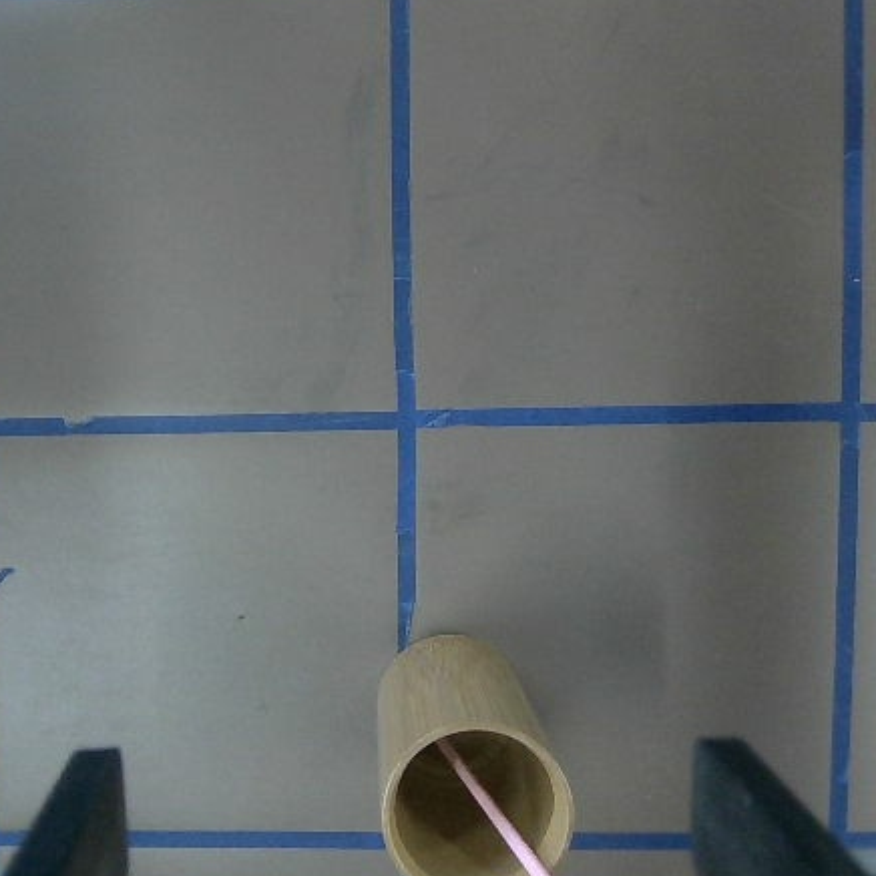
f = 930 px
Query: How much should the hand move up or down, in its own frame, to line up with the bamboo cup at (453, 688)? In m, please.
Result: Down by 0.09 meters
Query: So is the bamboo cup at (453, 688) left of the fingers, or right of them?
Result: Right
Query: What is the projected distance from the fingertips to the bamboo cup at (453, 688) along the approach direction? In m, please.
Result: ~0.27 meters
